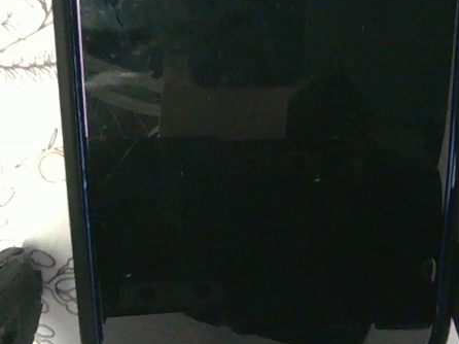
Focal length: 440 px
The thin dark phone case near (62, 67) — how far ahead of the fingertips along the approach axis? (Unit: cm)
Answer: 0.9 centimeters along the approach axis.
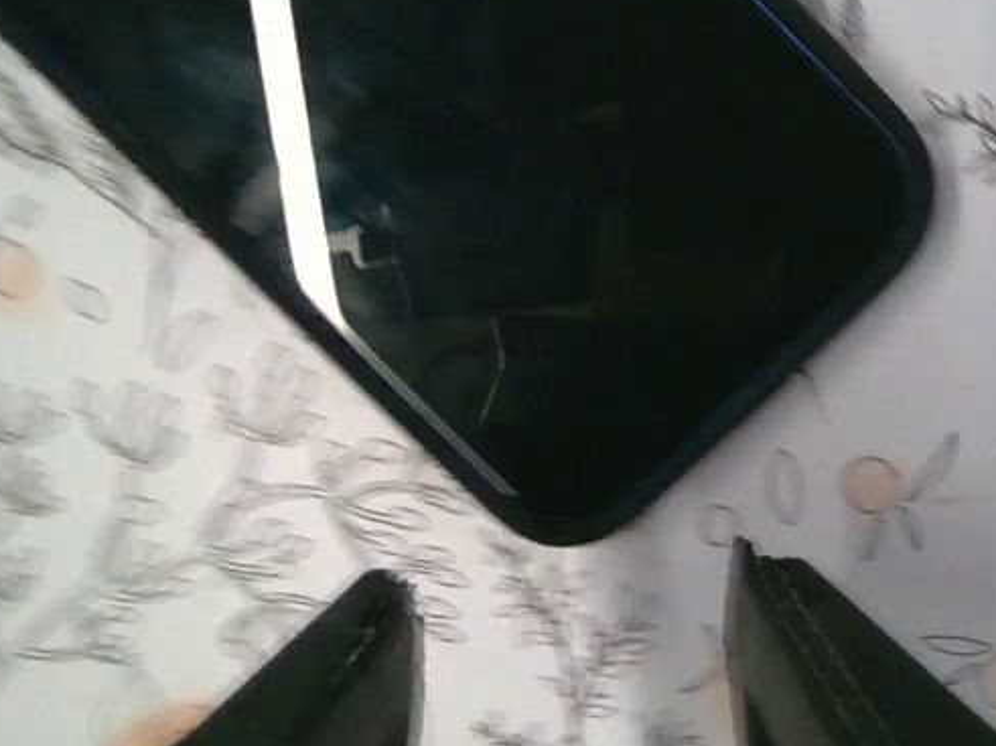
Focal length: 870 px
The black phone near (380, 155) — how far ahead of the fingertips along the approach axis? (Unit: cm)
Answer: 4.5 centimeters along the approach axis.
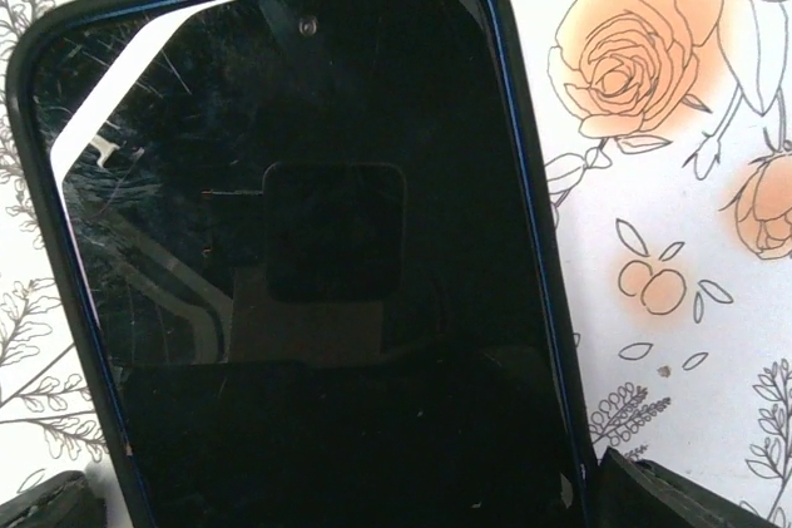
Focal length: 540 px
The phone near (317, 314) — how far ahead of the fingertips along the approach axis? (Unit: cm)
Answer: 1.1 centimeters along the approach axis.
